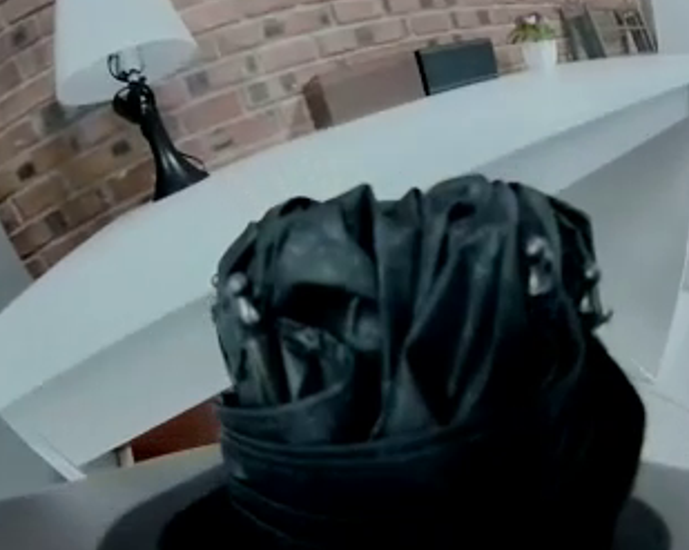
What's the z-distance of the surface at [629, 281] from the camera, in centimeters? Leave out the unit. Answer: 68.5
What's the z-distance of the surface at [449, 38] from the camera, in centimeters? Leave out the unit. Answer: 72.2
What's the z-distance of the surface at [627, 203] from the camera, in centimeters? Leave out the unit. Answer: 57.9
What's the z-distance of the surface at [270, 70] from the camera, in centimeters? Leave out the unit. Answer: 62.2
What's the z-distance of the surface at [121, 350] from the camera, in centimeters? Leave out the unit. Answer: 14.1
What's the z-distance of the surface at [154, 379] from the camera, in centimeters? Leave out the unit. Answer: 16.7
